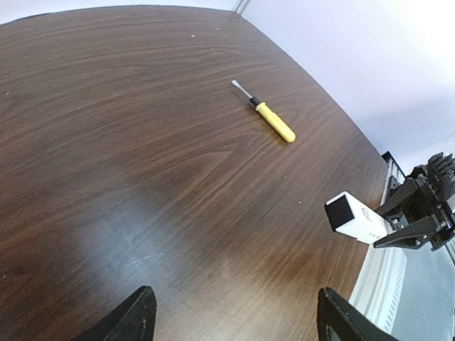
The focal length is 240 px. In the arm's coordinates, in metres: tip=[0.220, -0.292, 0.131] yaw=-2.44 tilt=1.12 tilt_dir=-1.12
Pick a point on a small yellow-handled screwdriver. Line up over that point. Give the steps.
Small yellow-handled screwdriver: at (259, 106)
Spot straight below the gripper: (171, 313)
Offset right in the image ≈ 0.097 m
Offset up in the image ≈ 0.313 m
Image right, in the arm's axes = (cos(yaw), sin(yaw)) = (cos(-2.44), sin(-2.44)) = (-0.764, -0.645)
Image up, in the arm's axes = (-sin(yaw), cos(yaw)) = (0.645, -0.764)
Move = offset right × image right + offset up × image up = 0.097 × (-0.764, -0.645) + 0.313 × (0.645, -0.764) = (0.128, -0.302) m
Target = tip + move = (0.220, -0.292) + (0.128, -0.302) = (0.348, -0.594) m
Length of the move = √(0.128² + (-0.302)²) = 0.328 m
Lined up before moving (within 0.02 m)? 0.328 ≥ 0.02, so no
